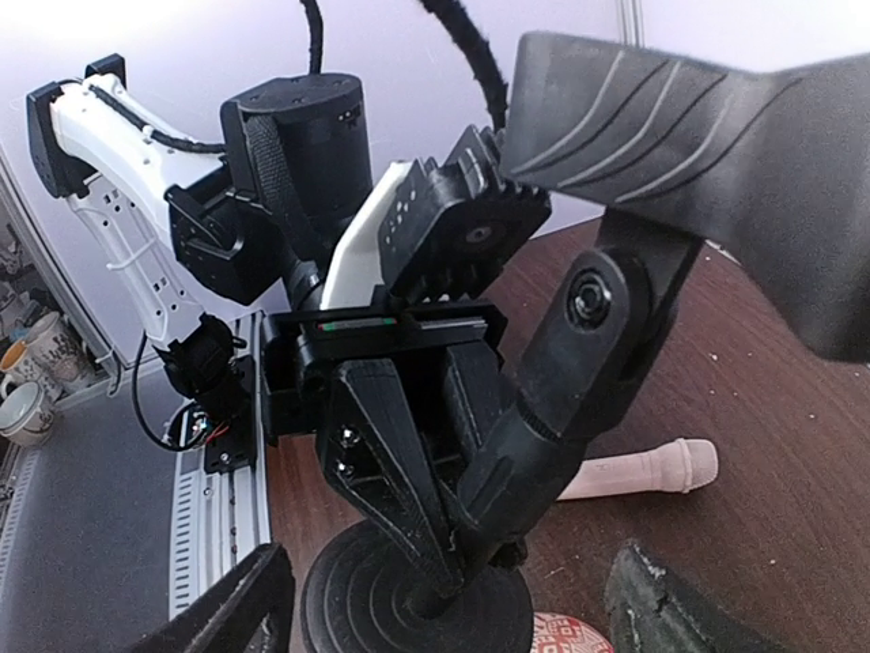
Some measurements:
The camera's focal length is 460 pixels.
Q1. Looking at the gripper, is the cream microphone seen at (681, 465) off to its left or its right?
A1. right

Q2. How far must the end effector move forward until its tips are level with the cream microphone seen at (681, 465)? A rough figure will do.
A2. 20 centimeters

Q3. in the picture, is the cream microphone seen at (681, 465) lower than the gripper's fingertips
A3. no

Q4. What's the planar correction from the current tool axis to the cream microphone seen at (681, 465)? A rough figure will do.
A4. right 20 centimeters, down 16 centimeters

